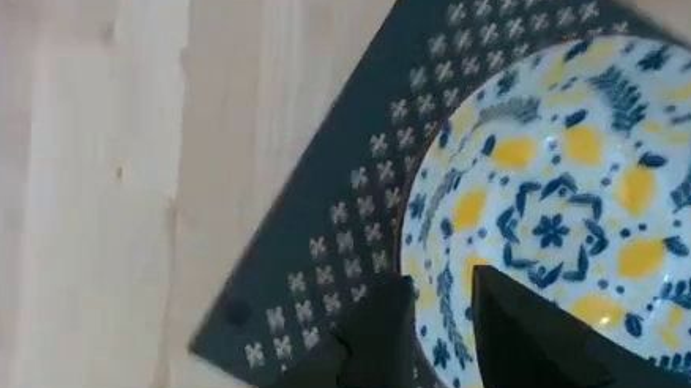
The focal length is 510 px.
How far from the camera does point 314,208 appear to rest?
205 mm

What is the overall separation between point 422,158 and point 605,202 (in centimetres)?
8.4

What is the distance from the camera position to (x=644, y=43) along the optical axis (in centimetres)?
20.2

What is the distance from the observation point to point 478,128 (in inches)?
8.15

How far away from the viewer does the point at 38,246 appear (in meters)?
0.33

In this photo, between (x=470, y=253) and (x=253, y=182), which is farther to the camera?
(x=253, y=182)

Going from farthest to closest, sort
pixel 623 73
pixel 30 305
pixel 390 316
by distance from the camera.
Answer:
pixel 30 305 → pixel 623 73 → pixel 390 316

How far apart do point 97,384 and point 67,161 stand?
141 mm

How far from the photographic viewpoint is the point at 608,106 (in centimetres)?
21.0

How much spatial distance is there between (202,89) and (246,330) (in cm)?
19.3

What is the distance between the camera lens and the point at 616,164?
0.692ft

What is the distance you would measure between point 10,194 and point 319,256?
238mm

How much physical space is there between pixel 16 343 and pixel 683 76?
1.292 feet

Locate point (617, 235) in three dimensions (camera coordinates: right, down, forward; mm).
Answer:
(117, 18, 209)

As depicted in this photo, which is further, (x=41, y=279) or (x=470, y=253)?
(x=41, y=279)

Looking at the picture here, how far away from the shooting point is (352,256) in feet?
0.67

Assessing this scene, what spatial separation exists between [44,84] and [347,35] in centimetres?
19.6

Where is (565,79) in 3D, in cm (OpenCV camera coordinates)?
(9.3, -4.8, 20.7)

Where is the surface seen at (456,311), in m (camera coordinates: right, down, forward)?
(0.045, 0.048, 0.203)

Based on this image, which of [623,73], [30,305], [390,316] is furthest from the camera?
[30,305]

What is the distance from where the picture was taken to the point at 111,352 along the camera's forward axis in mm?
331

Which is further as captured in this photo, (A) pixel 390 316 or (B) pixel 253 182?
(B) pixel 253 182

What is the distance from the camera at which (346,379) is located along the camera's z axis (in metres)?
0.06
